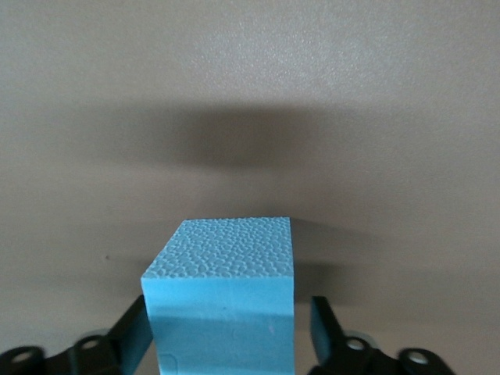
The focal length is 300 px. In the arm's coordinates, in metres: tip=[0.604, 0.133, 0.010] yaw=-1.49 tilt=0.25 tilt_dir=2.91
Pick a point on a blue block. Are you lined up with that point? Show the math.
Blue block: pixel (217, 287)
Going straight down, the gripper lands at: (233, 305)
Gap right in the image ≈ -0.001 m
Gap up in the image ≈ 0.038 m
Image right, in the arm's axes = (cos(yaw), sin(yaw)) = (cos(-1.49), sin(-1.49)) = (0.081, -0.997)
Image up, in the arm's axes = (-sin(yaw), cos(yaw)) = (0.997, 0.081)
Move = gap right × image right + gap up × image up = -0.001 × (0.081, -0.997) + 0.038 × (0.997, 0.081) = (0.038, 0.004) m
Target = tip + move = (0.604, 0.133) + (0.038, 0.004) = (0.642, 0.137) m
Length of the move = √(0.038² + 0.004²) = 0.038 m
Lined up (within 0.02 m)? 0.038 ≥ 0.02, so no
